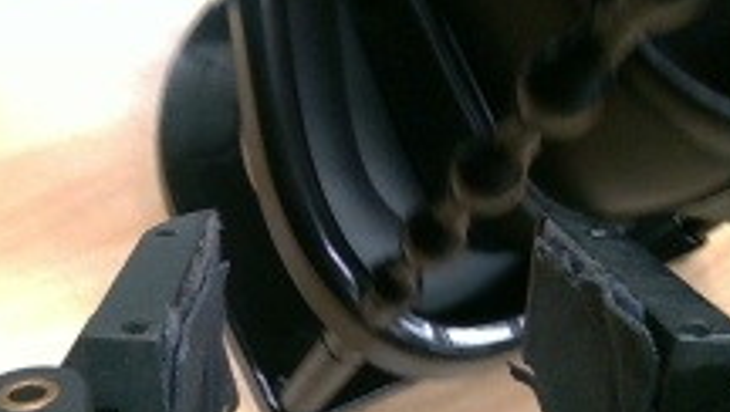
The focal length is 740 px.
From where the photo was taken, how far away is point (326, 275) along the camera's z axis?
20.6cm

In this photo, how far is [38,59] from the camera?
34.8cm

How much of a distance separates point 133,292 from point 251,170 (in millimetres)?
131

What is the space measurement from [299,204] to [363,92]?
4.0 centimetres

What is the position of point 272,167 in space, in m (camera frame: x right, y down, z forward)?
(-0.026, -0.011, 0.203)

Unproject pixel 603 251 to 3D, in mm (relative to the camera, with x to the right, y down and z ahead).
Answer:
(30, 6, 96)

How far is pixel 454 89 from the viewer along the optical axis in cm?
20.1

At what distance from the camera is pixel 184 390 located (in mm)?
82

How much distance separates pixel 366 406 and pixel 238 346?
0.061 metres

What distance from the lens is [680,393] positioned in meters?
0.076

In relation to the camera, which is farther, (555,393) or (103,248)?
(103,248)

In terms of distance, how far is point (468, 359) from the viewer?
22.0 centimetres

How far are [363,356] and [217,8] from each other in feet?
0.749

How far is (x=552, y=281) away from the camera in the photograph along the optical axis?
0.337ft

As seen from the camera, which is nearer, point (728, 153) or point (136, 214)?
point (728, 153)

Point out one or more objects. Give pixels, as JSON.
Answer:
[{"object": "beaded chain", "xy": [501, 160]}]

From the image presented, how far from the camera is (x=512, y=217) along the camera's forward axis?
0.710 ft
